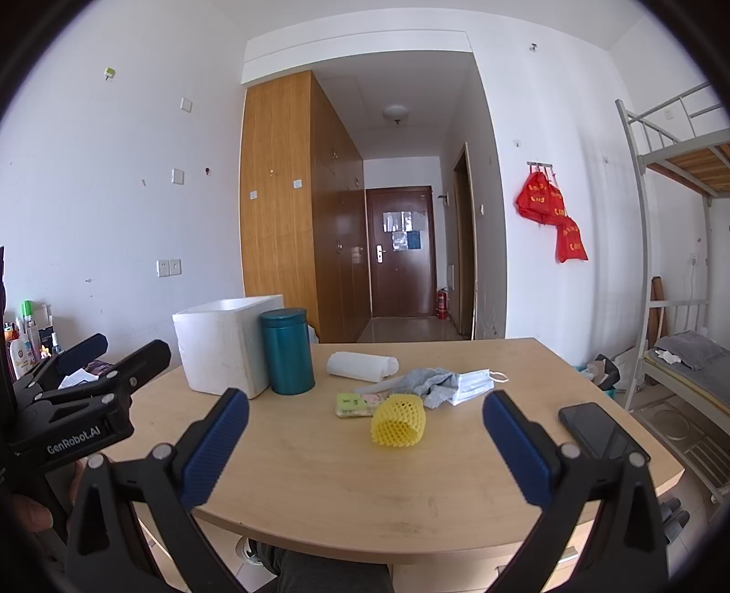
Determine whether the white rolled foam sheet seen at (363, 365) is positioned at a distance of less than 80 centimeters from the camera.
1: Yes
2: No
=> 1
Estimate the distance between the camera and the tall teal metal canister seen at (288, 351).
1: 84 centimeters
2: 46 centimeters
=> 2
Compare the depth of the pale wooden desk seen at (320, 493) and the crumpled grey cloth seen at (431, 383). Which is farther?
1: the pale wooden desk
2: the crumpled grey cloth
=> 2
Depth check: which is nearer the camera, the point at (303, 165) or the white pleated face mask seen at (475, 386)?
1: the white pleated face mask seen at (475, 386)
2: the point at (303, 165)
=> 1
Give the 3D distance separating the pale wooden desk seen at (320, 493) and the white foam box seen at (224, 347).
1: 20 centimeters
2: 9 centimeters
3: 13 centimeters
4: 30 centimeters
=> 4
In the actual world, the point at (460, 248) is how far from the white pleated face mask seen at (475, 386)?
1: 1079 centimeters
2: 286 centimeters
3: 556 centimeters
4: 2097 centimeters
=> 2
